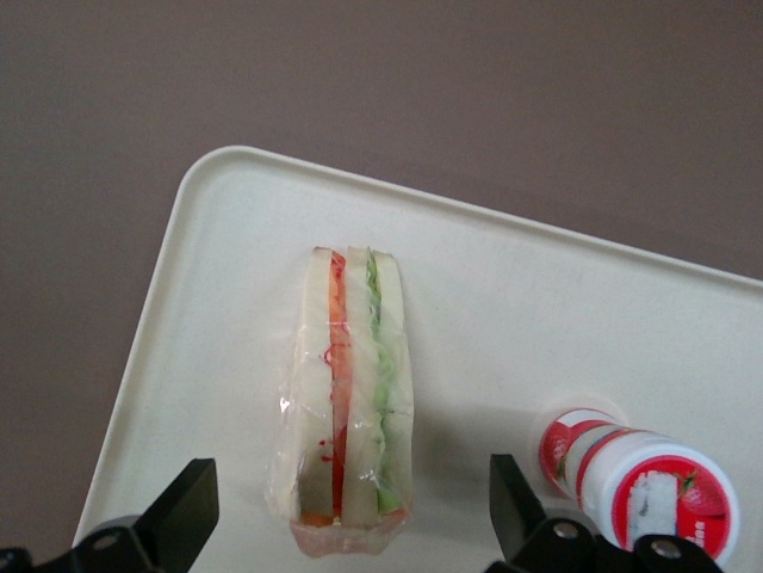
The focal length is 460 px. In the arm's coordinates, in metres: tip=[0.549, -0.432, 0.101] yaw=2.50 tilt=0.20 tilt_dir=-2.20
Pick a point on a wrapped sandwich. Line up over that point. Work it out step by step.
Wrapped sandwich: at (346, 405)
Spot straight below the gripper: (351, 438)
Offset right in the image: about -0.002 m
Offset up in the image: about 0.011 m
Image right, in the arm's axes = (cos(yaw), sin(yaw)) = (cos(2.50), sin(2.50)) = (-0.801, 0.598)
Image up, in the arm's axes = (-sin(yaw), cos(yaw)) = (-0.598, -0.801)
Move = offset right * image right + offset up * image up = -0.002 * (-0.801, 0.598) + 0.011 * (-0.598, -0.801) = (-0.005, -0.010) m
New position = tip + move = (0.549, -0.432) + (-0.005, -0.010) = (0.544, -0.442) m
Length of the move = sqrt((-0.005)^2 + (-0.010)^2) = 0.011 m
Lined up to begin with (within 0.02 m)? 0.011 < 0.02, so yes
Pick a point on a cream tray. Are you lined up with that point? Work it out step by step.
Cream tray: at (228, 228)
Spot straight below the gripper: (351, 438)
Offset right in the image: about -0.076 m
Offset up in the image: about 0.094 m
Image right, in the arm's axes = (cos(yaw), sin(yaw)) = (cos(2.50), sin(2.50)) = (-0.801, 0.598)
Image up, in the arm's axes = (-sin(yaw), cos(yaw)) = (-0.598, -0.801)
Move = offset right * image right + offset up * image up = -0.076 * (-0.801, 0.598) + 0.094 * (-0.598, -0.801) = (0.005, -0.121) m
New position = tip + move = (0.549, -0.432) + (0.005, -0.121) = (0.554, -0.553) m
Length of the move = sqrt(0.005^2 + (-0.121)^2) = 0.121 m
Lined up (within 0.02 m)? 0.121 >= 0.02, so no
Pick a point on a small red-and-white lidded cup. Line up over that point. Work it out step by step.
Small red-and-white lidded cup: at (644, 490)
Spot straight below the gripper: (351, 438)
Offset right in the image: about 0.111 m
Offset up in the image: about -0.023 m
Image right, in the arm's axes = (cos(yaw), sin(yaw)) = (cos(2.50), sin(2.50)) = (-0.801, 0.598)
Image up, in the arm's axes = (-sin(yaw), cos(yaw)) = (-0.598, -0.801)
Move = offset right * image right + offset up * image up = 0.111 * (-0.801, 0.598) + (-0.023) * (-0.598, -0.801) = (-0.075, 0.085) m
New position = tip + move = (0.549, -0.432) + (-0.075, 0.085) = (0.474, -0.347) m
Length of the move = sqrt((-0.075)^2 + 0.085^2) = 0.113 m
Lined up to begin with (within 0.02 m)? 0.113 >= 0.02, so no
